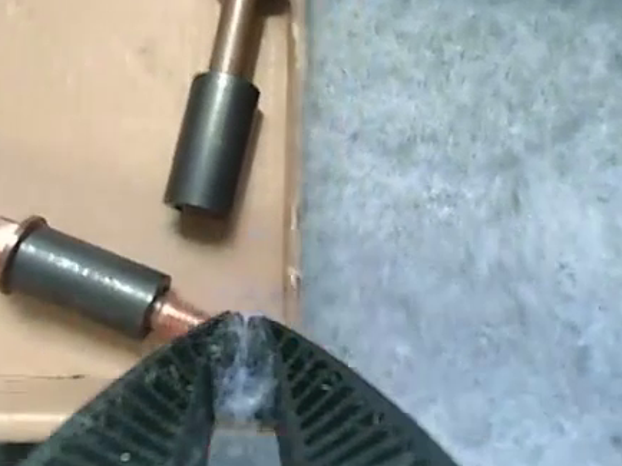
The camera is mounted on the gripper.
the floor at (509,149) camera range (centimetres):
17.0
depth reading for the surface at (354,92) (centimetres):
17.2
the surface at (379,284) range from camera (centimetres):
16.6
